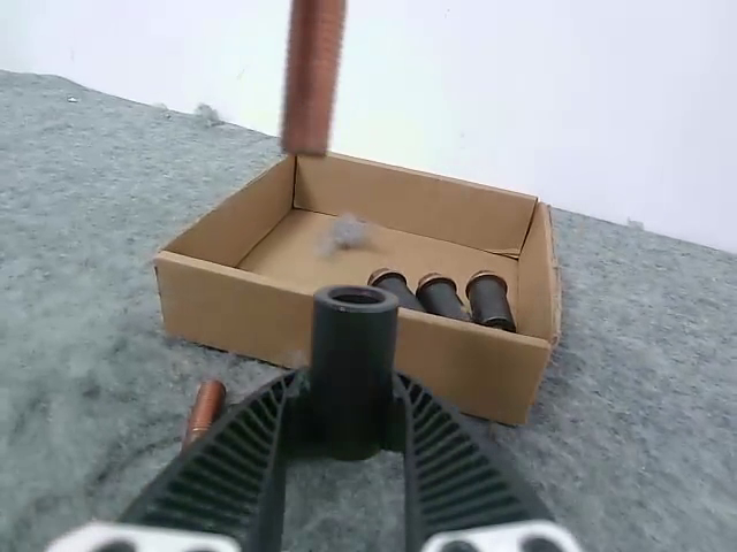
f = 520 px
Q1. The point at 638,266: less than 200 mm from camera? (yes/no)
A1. no

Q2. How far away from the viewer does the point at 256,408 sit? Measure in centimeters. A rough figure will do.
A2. about 10 cm

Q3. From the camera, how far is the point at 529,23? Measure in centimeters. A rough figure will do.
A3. about 37 cm

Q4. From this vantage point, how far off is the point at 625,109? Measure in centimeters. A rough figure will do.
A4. about 37 cm

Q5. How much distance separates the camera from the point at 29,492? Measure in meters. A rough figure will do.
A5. about 0.16 m

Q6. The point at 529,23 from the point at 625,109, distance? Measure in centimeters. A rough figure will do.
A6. about 9 cm

